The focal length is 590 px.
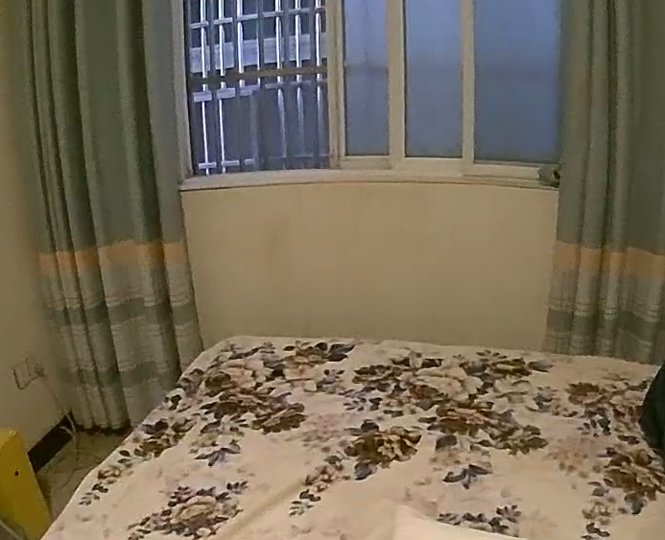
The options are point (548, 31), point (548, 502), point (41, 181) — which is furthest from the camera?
point (41, 181)

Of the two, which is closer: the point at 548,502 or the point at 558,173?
the point at 548,502

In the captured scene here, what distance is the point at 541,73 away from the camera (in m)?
1.841

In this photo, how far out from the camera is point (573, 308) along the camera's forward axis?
1.779m

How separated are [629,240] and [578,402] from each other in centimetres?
61.8

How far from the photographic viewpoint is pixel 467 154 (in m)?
1.942

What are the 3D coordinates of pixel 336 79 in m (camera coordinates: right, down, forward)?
(0.005, -0.691, 2.033)

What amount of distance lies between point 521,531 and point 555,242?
1053mm

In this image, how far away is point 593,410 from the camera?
53.44 inches

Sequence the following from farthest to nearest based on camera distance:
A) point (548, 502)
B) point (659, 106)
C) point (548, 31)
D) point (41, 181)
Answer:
point (41, 181)
point (548, 31)
point (659, 106)
point (548, 502)

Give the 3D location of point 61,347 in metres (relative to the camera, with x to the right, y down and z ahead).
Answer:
(-1.119, 0.262, 2.247)

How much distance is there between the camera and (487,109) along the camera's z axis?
6.294ft

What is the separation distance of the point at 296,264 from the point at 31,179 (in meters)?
1.084

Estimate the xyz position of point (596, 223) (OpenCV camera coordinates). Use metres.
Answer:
(0.797, -0.181, 1.693)

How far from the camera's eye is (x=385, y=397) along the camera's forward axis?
1475mm

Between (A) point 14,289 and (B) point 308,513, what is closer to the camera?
(B) point 308,513

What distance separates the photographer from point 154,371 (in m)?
2.181

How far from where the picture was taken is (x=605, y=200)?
1682 mm

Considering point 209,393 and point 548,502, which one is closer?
point 548,502

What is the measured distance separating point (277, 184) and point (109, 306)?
0.773 m

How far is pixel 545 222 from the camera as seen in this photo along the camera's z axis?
1.826 m

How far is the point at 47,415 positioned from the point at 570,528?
2.071 metres

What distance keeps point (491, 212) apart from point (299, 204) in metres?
0.637
